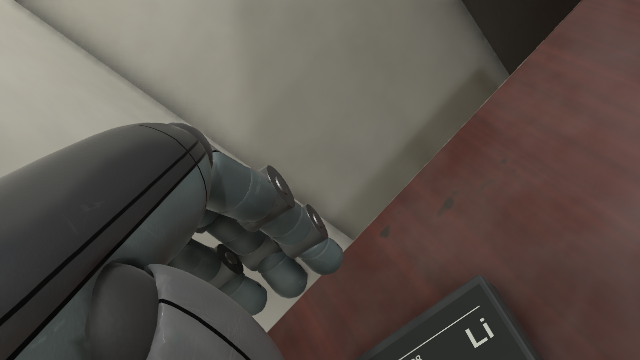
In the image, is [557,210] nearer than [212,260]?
No

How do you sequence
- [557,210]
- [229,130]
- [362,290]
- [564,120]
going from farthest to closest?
[229,130] > [362,290] > [564,120] > [557,210]

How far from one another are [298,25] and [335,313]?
25.25 inches

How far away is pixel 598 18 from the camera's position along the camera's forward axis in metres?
0.29

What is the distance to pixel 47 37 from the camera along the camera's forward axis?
65.4 cm

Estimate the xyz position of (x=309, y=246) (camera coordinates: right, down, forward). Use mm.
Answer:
(-4, 27, 217)

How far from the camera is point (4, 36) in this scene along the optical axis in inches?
21.27

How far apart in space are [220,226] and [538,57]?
8.22 inches

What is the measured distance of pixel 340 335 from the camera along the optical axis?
295 mm

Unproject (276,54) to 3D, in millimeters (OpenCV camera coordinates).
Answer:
(-71, -205, 864)

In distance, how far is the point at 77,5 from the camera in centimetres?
71.0

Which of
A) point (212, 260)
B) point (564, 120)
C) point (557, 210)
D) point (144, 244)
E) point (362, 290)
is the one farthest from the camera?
point (362, 290)

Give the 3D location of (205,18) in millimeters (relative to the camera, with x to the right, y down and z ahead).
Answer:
(-171, -241, 788)

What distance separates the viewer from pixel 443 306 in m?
0.24

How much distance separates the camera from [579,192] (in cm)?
24.9

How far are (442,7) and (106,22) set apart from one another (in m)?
0.57

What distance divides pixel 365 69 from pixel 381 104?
85 millimetres

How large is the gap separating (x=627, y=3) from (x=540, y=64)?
0.170ft

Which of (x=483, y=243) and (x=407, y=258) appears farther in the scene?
(x=407, y=258)

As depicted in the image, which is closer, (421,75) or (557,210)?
(557,210)

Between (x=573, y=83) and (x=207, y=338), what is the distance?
25.8 cm

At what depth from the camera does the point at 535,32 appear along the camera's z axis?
0.82 metres

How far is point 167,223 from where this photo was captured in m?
0.11
